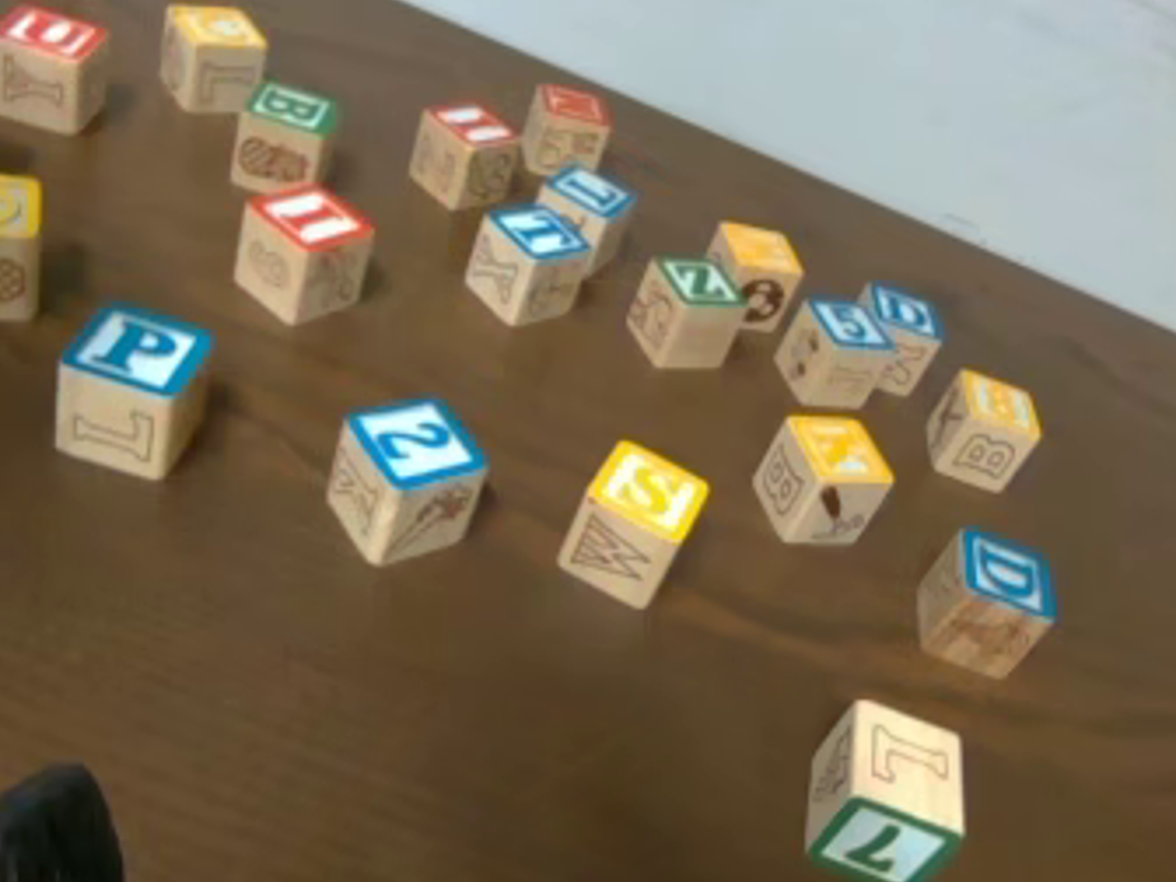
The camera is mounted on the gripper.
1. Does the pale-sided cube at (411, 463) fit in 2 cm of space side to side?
No
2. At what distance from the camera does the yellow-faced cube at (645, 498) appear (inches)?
12.6 in
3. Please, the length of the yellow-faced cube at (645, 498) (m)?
0.041 m
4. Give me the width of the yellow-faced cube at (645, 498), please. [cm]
2.9 cm
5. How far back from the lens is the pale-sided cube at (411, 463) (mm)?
297 mm
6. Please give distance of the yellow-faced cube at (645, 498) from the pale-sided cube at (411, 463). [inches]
2.6 in
